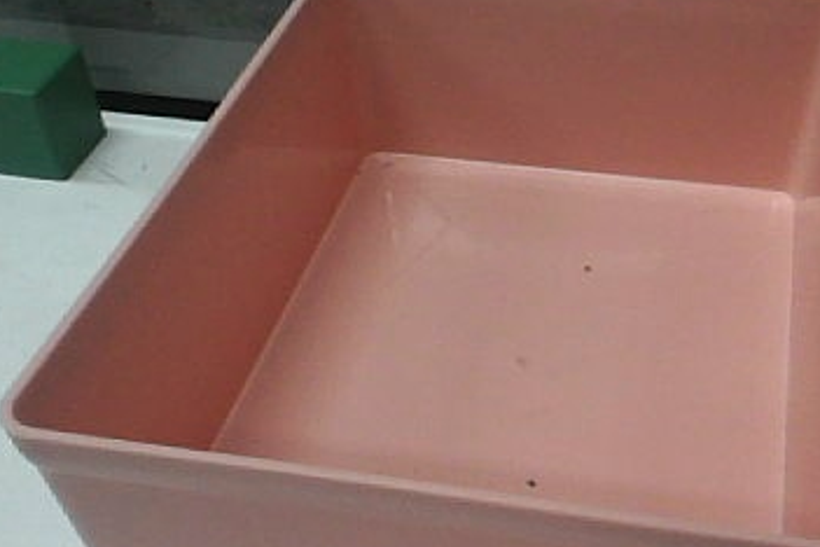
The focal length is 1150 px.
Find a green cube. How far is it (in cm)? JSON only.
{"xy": [22, 99], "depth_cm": 55.3}
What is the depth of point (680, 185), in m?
0.571
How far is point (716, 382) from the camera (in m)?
0.473
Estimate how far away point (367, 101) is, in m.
0.571
